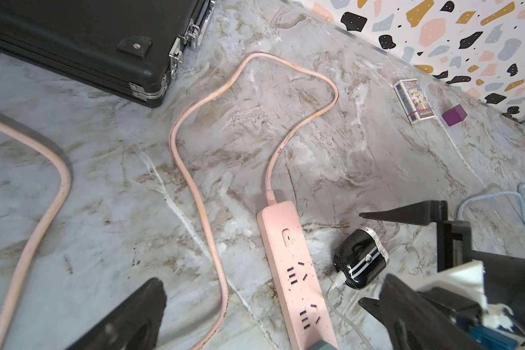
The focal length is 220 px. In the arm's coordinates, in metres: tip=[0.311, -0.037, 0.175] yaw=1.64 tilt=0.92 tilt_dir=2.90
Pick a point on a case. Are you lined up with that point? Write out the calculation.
Case: at (104, 22)
Where the gripper would land if lowered straight down: (215, 271)
Offset right in the image ≈ -0.134 m
Offset up in the image ≈ 0.208 m
Image right, in the arm's axes = (cos(yaw), sin(yaw)) = (cos(1.64), sin(1.64)) = (-0.069, 0.998)
Image up, in the arm's axes = (-sin(yaw), cos(yaw)) = (-0.998, -0.069)
Move = offset right * image right + offset up * image up = -0.134 * (-0.069, 0.998) + 0.208 * (-0.998, -0.069) = (-0.198, -0.148) m
Target = tip + move = (0.311, -0.037) + (-0.198, -0.148) = (0.113, -0.185) m
Length of the move = sqrt((-0.198)^2 + (-0.148)^2) = 0.247 m
Lined up (within 0.02 m)? 0.247 >= 0.02, so no
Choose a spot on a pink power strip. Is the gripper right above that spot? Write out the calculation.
Pink power strip: at (298, 289)
Where the gripper would land if lowered straight down: (215, 271)
Offset right in the image ≈ 0.085 m
Offset up in the image ≈ -0.017 m
Image right, in the arm's axes = (cos(yaw), sin(yaw)) = (cos(1.64), sin(1.64)) = (-0.069, 0.998)
Image up, in the arm's axes = (-sin(yaw), cos(yaw)) = (-0.998, -0.069)
Move = offset right * image right + offset up * image up = 0.085 * (-0.069, 0.998) + (-0.017) * (-0.998, -0.069) = (0.011, 0.086) m
Target = tip + move = (0.311, -0.037) + (0.011, 0.086) = (0.322, 0.049) m
Length of the move = sqrt(0.011^2 + 0.086^2) = 0.087 m
Lined up (within 0.02 m)? 0.087 >= 0.02, so no
